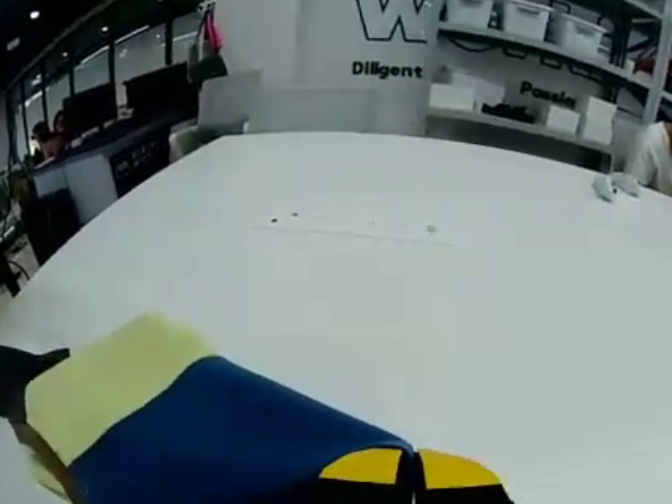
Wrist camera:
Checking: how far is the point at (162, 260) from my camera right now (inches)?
16.8 inches.
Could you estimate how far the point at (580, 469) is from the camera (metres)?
0.156 metres.
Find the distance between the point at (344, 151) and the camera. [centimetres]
80.5 centimetres.
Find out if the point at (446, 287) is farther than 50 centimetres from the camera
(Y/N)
N.
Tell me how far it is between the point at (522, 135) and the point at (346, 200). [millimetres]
2213 millimetres.
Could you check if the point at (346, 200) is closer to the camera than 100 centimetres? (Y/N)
Y.
